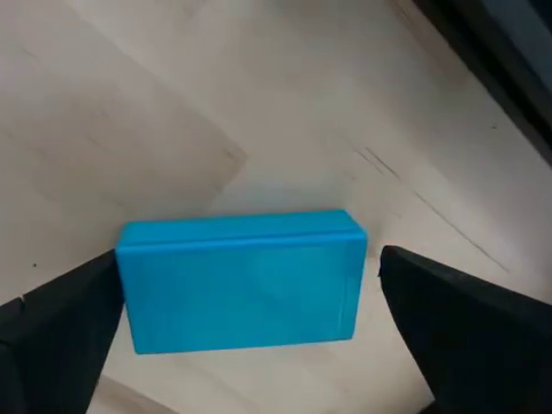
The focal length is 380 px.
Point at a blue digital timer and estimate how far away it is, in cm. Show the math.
Pixel: (239, 282)
Edge pixels: (123, 289), (363, 275)
Span in pixels = √((363 − 123)² + (289 − 275)²) = 240 px
True span ≈ 6.3 cm
Depth = focal length × true span ÷ span in pixels = 380 × 6.3 ÷ 240 = 10.0 cm
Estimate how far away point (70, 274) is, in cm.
8.6
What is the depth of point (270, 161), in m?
0.101
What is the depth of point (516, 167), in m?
0.108
